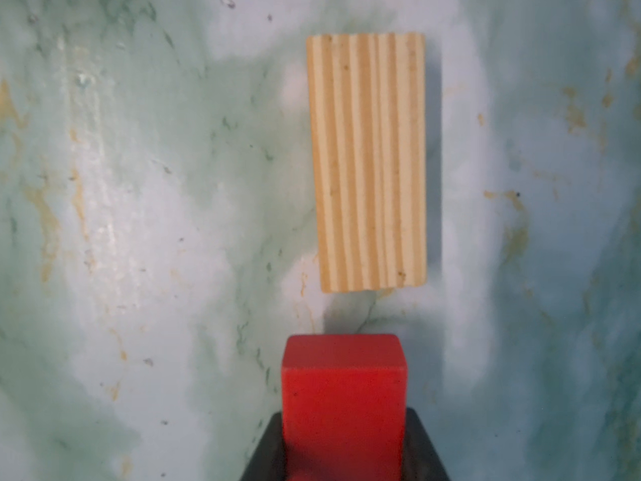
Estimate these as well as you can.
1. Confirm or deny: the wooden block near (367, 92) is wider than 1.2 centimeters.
Yep.
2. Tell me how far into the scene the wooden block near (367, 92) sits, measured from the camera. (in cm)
~8.3 centimeters.
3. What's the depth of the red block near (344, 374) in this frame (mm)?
~79 millimeters.
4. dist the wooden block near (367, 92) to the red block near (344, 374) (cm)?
~6.3 centimeters.
